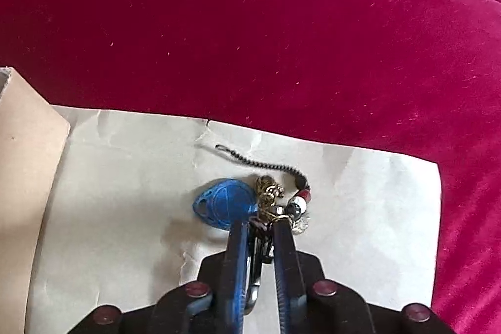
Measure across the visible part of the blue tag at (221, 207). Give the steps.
Actual size ≈ 3.1 cm
Endpoints: (202, 221), (251, 187)
Apparent size = √((251 - 202)² + (221 - 187)²) = 60 px
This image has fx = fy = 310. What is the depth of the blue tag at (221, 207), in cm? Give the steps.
Distance = focal length · actual size / apparent size = 310 · 3.1 / 60 = 16.0 cm
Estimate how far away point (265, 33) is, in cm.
19.1
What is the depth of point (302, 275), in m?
0.090
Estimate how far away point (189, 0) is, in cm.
20.7
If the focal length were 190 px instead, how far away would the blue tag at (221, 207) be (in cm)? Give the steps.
Distance = focal length · actual size / apparent size = 190 · 3.1 / 60 = 9.8 cm
